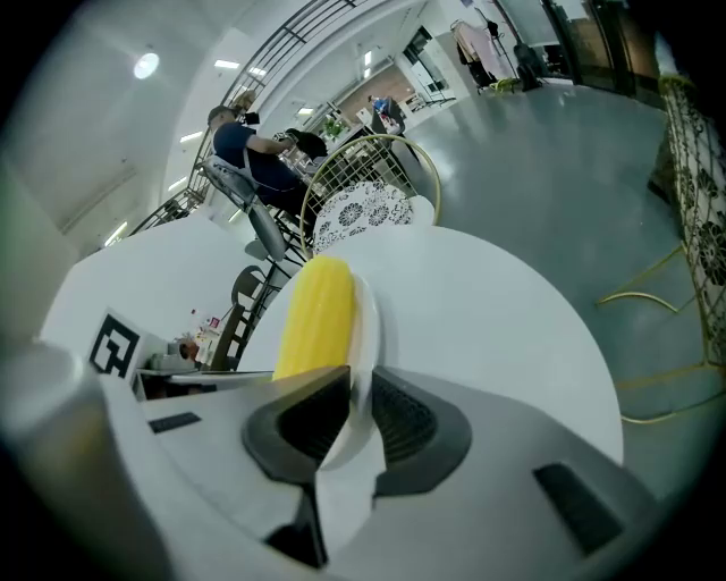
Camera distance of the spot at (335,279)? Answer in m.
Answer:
Depth: 0.141 m.
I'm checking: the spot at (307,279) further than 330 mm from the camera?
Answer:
no
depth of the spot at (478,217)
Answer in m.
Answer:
I'd say 1.019 m.
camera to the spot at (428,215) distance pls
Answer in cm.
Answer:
The camera is 44.5 cm from the spot at (428,215).
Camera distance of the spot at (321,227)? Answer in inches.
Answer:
Roughly 26.5 in from the viewpoint.
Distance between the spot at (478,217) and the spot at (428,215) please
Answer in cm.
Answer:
About 89.4 cm.
